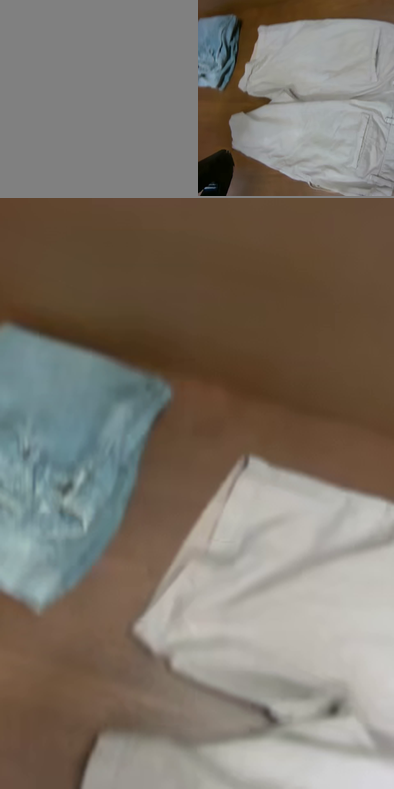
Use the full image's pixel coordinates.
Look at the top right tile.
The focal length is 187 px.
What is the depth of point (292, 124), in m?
0.544
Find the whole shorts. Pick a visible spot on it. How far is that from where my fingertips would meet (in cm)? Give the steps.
Where the fingertips would meet: pixel (319, 160), depth ≈ 9.5 cm
Whole shorts: pixel (327, 93), depth ≈ 54.0 cm
Forward = object depth − fingertip depth = 54.0 − 9.5 = 44.5 cm
Right of the fingertips ≈ 2.2 cm
Down from the fingertips ≈ -3.2 cm
Straight-line distance = √(forward² + right² + down²) = √(44.5² + 2.2² + (-3.2)²) = 44.7 cm
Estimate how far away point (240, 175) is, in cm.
61.6
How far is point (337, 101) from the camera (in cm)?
49.8
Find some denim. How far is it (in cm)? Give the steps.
Position in the image: (213, 49)
Opposite edges: (203, 86), (215, 16)
Apparent span = √((215 − 203)² + (86 − 16)²) = 71 px
Real span ≈ 28.1 cm
Depth = focal length × real span ÷ apparent span = 187 × 28.1 ÷ 71 = 74.0 cm
